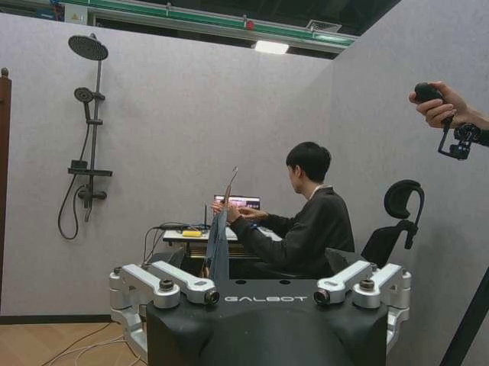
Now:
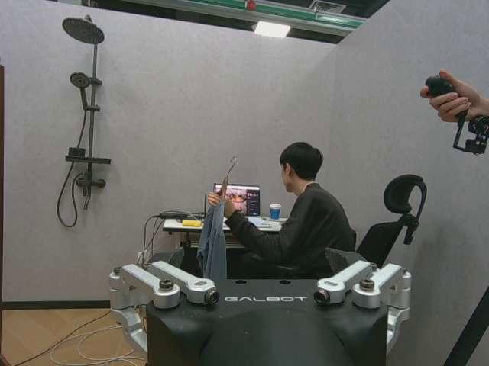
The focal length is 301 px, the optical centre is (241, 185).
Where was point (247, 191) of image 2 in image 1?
[247, 202]
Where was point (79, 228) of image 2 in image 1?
[79, 240]
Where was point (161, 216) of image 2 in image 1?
[161, 228]
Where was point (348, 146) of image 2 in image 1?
[346, 157]
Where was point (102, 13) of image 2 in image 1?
[107, 32]
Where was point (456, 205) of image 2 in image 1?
[454, 210]
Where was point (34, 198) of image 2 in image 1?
[35, 210]
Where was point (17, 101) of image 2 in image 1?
[23, 116]
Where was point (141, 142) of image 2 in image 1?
[143, 154]
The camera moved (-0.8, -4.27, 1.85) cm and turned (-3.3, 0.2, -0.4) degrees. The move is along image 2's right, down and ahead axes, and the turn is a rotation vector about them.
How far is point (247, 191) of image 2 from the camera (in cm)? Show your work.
Same point in image 1: (247, 202)
Lens distortion: small
With the camera's turn undone = (247, 202) rotated by (3.3, -0.2, 0.4) degrees = (246, 185)
Shift in y = 185 - 191 = -6 px, too small to triangulate
Depth ≈ 218.0 cm
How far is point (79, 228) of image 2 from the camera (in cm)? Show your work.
Same point in image 1: (79, 240)
Lens distortion: small
With the camera's turn undone = (79, 240) rotated by (3.3, -0.2, 0.4) degrees = (79, 221)
Shift in y = 221 - 228 = -7 px, too small to triangulate
Depth ≈ 215.3 cm
